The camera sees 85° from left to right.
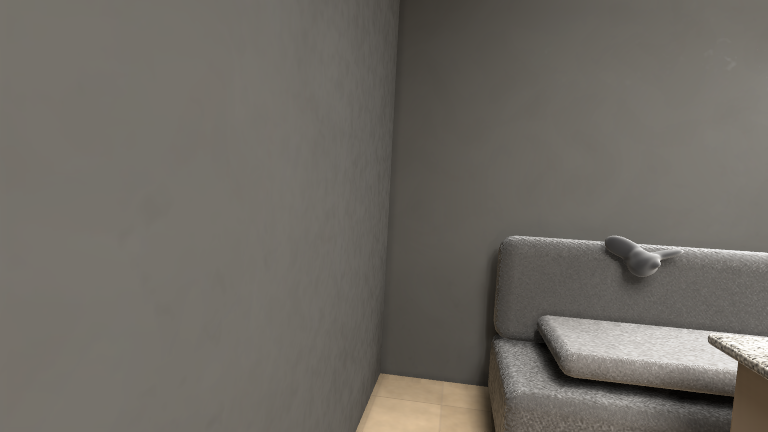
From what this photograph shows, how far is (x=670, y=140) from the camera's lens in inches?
86.85

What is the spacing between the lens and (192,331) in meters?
0.652

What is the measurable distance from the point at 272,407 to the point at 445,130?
1.810m

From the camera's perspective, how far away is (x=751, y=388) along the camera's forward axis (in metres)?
1.166

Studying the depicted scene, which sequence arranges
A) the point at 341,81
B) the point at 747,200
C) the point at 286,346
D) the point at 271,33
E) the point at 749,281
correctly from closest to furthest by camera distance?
the point at 271,33, the point at 286,346, the point at 341,81, the point at 749,281, the point at 747,200

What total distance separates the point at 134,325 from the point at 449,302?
208.2cm

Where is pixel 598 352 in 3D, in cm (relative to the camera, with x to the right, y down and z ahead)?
(84.1, 53.5, 164.6)

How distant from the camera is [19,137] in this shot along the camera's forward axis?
378mm

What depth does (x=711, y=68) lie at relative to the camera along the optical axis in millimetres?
2153

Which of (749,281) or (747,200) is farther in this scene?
(747,200)

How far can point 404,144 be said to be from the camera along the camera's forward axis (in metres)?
2.446

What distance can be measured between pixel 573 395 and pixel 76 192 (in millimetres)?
1760

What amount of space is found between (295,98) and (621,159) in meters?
1.945

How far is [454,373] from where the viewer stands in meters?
2.478

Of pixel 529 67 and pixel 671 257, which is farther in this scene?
pixel 529 67

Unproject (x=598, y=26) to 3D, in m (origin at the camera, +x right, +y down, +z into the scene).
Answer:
(1.140, -1.008, 2.232)

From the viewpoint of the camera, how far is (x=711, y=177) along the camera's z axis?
2184 mm

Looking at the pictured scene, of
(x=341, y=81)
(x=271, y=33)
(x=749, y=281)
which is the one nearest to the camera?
(x=271, y=33)

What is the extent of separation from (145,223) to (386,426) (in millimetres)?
1789

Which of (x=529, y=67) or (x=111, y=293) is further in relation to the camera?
(x=529, y=67)

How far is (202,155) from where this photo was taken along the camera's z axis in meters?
0.649

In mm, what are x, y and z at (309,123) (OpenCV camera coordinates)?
(-195, -242, 1098)

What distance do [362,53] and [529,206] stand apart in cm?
129.2
